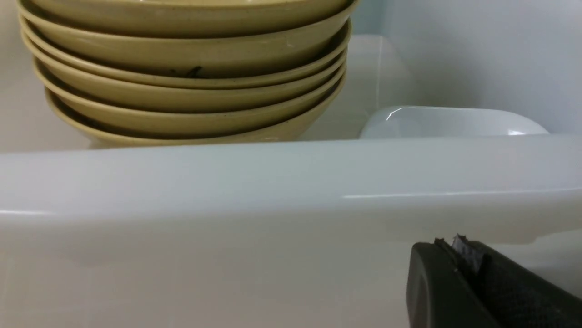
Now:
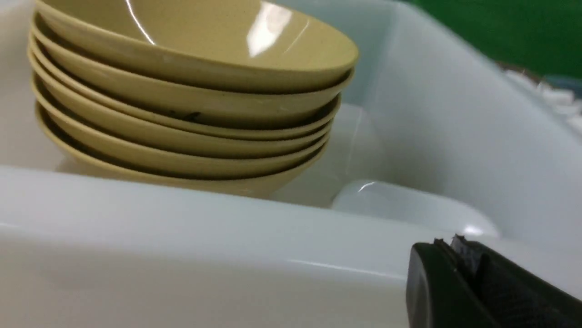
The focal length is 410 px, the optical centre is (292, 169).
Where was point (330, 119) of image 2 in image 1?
[343, 48]
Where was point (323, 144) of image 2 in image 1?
[341, 77]
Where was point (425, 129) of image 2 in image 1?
[452, 42]
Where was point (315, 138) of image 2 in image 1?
[330, 72]
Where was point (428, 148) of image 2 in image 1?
[458, 62]
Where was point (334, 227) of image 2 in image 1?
[356, 151]
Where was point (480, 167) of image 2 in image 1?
[518, 69]
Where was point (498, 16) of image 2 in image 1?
out of view
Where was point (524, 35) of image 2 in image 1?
out of view
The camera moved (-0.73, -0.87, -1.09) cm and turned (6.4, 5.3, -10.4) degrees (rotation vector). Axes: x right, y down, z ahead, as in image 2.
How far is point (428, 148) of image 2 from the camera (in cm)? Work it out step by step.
Same point in image 1: (458, 62)
Lens distortion: small
Corrected for the turn = (458, 62) rotated by (-6.4, -5.3, 10.4) degrees = (424, 139)
Shift in y = 139 − 148 = -9 px, too small to triangulate
Estimated depth ≈ 42.6 cm
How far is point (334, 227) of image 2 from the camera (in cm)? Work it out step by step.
Same point in image 1: (356, 151)
Lens distortion: small
Corrected for the turn = (356, 151) rotated by (-6.4, -5.3, 10.4) degrees = (316, 205)
Shift in y = 205 − 227 = -22 px
Pixels from centre = 205 − 169 = 36 px
Depth = (focal length × move down − pixels from centre × move ahead) ÷ shift = (410 × (-0.87) − 36 × (-1.09)) ÷ (-22) = (-356.7 − (-39.24)) ÷ (-22) = -317.46 ÷ (-22) = 14.4 cm
